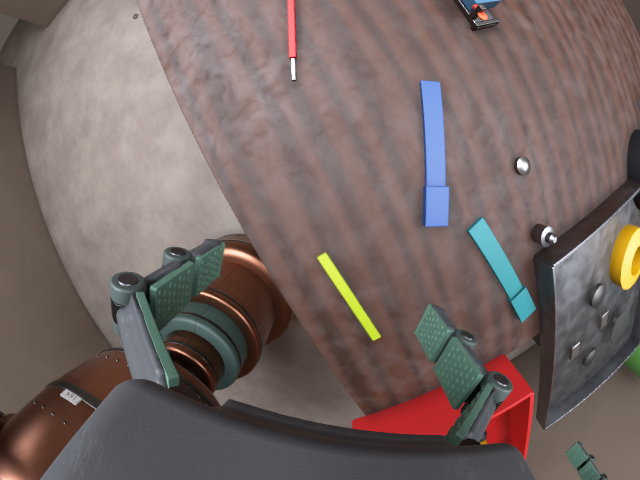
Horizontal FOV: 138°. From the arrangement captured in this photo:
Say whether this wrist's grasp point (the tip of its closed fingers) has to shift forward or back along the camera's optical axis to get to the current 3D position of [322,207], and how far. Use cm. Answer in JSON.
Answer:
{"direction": "forward", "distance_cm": 21.9}

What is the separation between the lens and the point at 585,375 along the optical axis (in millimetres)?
459

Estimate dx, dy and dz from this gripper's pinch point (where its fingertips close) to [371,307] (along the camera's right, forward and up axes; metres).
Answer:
(0.081, 0.256, -0.078)

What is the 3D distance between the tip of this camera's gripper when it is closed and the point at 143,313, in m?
0.113

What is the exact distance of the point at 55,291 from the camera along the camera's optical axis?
1.169 metres

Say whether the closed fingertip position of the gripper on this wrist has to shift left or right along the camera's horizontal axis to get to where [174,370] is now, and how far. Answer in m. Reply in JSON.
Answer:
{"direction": "left", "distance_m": 0.043}

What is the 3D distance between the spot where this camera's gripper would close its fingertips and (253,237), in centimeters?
26.1

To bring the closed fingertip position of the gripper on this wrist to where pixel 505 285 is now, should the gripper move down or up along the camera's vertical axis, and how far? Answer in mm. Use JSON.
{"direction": "down", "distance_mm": 48}

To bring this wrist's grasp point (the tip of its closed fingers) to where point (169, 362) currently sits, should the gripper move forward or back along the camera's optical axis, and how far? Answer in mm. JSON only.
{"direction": "back", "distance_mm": 106}

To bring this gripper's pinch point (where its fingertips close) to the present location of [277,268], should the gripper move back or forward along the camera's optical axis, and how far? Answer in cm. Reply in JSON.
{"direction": "forward", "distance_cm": 24.7}

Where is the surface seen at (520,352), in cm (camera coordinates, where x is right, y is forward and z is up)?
(131.3, 129.0, -73.7)

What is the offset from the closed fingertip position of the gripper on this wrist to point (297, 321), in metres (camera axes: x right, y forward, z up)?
(-0.115, 1.110, -0.371)

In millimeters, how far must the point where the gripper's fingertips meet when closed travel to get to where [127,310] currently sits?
116

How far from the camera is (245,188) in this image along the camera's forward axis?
0.384 metres

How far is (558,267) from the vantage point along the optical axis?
38.0cm

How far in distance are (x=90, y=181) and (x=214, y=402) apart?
1.499 metres

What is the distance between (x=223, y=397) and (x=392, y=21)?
1958 mm

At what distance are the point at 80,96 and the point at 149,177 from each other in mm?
873

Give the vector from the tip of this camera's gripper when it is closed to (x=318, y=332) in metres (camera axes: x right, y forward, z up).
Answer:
(-0.006, 0.274, -0.126)

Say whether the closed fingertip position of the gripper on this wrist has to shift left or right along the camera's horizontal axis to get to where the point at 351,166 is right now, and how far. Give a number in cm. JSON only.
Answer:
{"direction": "right", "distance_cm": 4.2}
